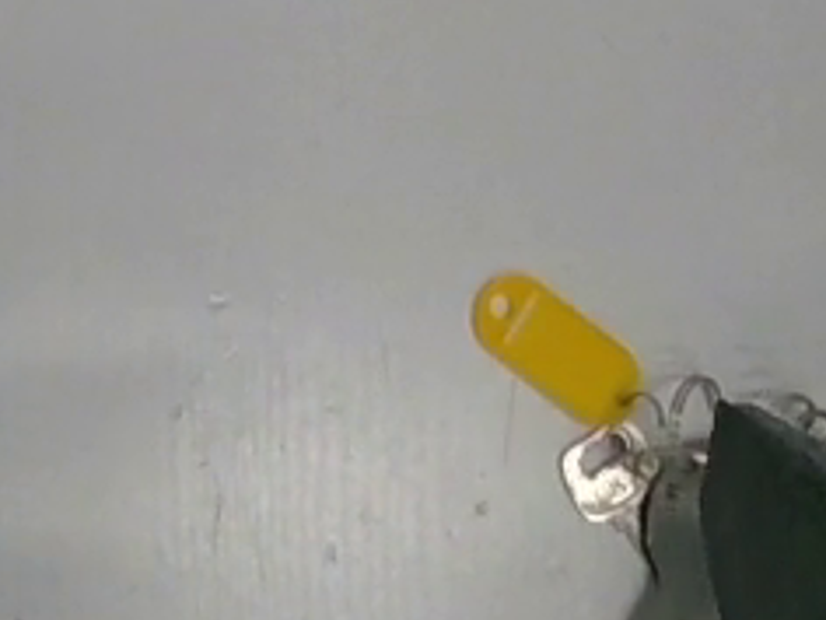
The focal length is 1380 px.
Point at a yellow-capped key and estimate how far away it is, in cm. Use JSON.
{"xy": [530, 327], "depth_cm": 34.0}
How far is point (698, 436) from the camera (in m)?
0.35
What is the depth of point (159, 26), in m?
0.32
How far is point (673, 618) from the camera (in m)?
0.34
